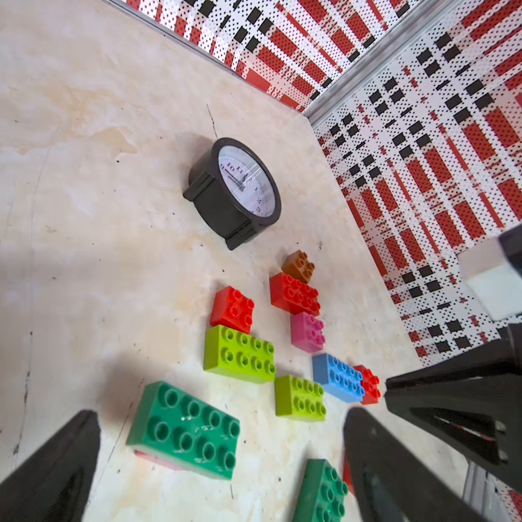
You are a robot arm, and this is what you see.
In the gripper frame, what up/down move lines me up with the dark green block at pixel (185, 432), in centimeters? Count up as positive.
-6.5
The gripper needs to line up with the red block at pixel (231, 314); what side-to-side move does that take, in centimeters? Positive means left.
-1.0
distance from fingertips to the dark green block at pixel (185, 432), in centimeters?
7.9
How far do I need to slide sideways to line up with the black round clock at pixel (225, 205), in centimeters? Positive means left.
-0.6
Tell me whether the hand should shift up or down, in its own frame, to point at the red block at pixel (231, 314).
down
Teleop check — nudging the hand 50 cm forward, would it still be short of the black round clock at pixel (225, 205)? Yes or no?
No.
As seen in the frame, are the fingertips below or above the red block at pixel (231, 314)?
Below.
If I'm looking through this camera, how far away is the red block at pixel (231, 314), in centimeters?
24.9
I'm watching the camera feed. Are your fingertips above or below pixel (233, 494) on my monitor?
Above.
